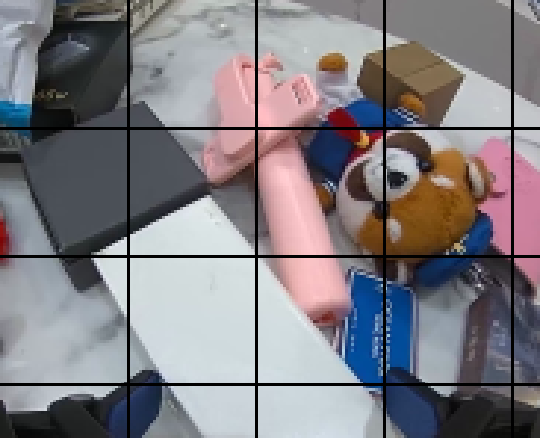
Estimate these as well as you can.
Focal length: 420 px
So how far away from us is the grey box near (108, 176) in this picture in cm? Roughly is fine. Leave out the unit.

17

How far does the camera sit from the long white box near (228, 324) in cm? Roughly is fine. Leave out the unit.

14

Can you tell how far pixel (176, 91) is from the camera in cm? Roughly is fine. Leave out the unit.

26

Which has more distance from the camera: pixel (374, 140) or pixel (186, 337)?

pixel (374, 140)

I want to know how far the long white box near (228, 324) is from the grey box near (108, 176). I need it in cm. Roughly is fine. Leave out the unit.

8

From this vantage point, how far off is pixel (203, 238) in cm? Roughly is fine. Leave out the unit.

16

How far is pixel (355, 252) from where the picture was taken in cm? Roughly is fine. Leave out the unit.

20

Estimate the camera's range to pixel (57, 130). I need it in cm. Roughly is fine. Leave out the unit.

19

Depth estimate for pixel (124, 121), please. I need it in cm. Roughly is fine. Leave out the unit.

19

